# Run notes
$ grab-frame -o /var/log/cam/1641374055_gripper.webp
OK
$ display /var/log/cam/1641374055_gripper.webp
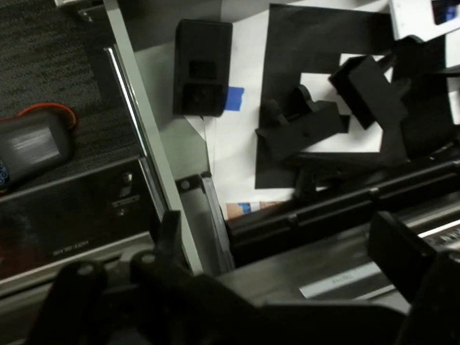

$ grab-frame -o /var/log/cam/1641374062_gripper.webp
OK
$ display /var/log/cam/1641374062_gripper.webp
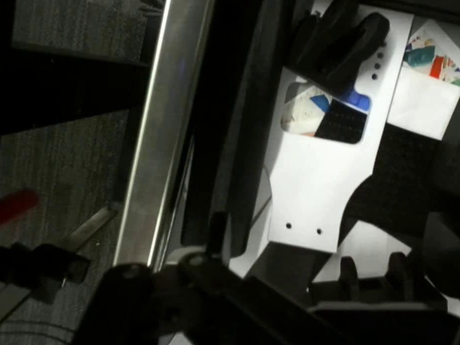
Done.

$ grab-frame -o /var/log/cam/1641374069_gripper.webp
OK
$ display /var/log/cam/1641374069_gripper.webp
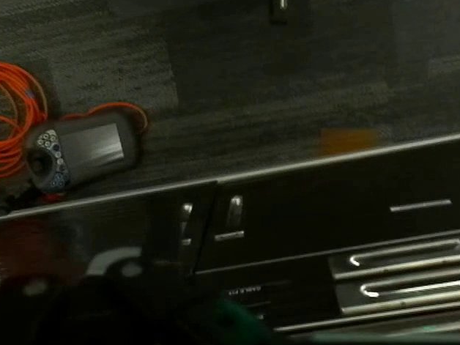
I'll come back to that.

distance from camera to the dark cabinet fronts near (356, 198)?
Approximately 34.8 inches.

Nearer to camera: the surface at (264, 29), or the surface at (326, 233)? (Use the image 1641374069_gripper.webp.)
The surface at (326, 233).

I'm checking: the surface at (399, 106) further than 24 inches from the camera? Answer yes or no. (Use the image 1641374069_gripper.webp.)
Yes.

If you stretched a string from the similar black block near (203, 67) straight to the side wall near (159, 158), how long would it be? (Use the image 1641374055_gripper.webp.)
Approximately 3.4 inches.

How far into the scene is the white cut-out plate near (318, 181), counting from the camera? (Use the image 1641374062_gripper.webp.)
Approximately 8.4 inches.

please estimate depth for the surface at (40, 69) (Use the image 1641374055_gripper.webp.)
Approximately 36.2 inches.

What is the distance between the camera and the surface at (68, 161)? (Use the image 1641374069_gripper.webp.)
Approximately 50.5 inches.

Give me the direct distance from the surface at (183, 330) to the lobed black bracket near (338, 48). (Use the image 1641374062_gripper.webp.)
Approximately 6.1 inches.

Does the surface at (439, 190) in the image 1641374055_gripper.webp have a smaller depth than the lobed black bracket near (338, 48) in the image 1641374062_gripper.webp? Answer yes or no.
No.

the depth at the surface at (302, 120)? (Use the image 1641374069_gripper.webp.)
Approximately 51.2 inches.

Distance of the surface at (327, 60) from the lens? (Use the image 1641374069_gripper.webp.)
Approximately 49.3 inches.

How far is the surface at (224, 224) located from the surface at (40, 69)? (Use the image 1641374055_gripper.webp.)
Approximately 32.6 inches.

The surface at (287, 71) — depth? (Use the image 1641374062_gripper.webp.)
Approximately 8.1 inches.

